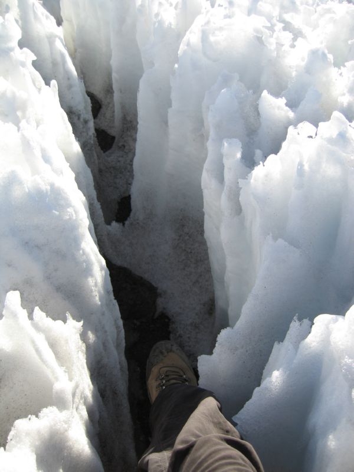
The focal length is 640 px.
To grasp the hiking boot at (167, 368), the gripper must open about 0.12 m.
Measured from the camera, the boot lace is 1.34 m away.
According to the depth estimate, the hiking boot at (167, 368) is 1.37 m from the camera.
